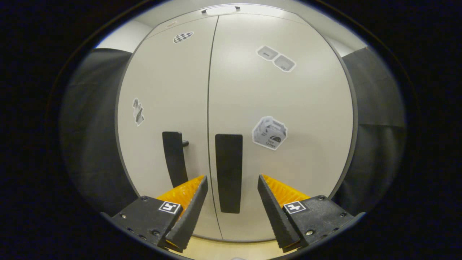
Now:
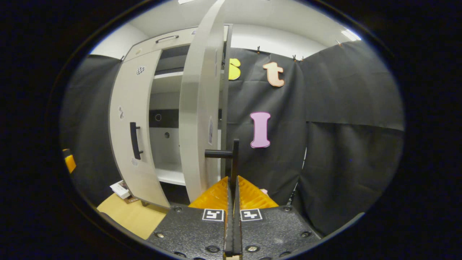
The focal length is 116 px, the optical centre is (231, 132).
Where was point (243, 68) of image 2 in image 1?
hidden
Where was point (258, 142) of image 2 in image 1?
hidden
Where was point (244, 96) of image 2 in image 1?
hidden
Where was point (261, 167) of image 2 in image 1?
hidden
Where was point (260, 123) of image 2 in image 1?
hidden
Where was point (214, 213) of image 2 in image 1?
on the gripper
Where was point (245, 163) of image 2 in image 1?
hidden
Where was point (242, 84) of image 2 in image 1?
hidden
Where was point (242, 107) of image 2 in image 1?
hidden
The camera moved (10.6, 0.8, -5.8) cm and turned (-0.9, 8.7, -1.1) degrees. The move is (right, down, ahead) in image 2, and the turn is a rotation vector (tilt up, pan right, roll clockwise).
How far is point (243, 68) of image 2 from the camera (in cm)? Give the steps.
In image 1: hidden, so can't triangulate
Depth by eye ≈ 59.8 cm
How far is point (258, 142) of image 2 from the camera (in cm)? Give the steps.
In image 1: hidden, so can't triangulate
Depth by eye ≈ 68.8 cm
